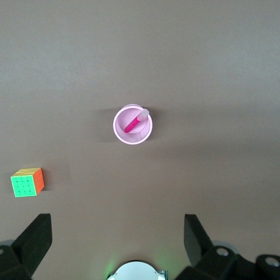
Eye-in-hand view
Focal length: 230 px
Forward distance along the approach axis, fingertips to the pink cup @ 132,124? Around 40.7 centimetres forward.
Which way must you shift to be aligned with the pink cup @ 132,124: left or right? Right.
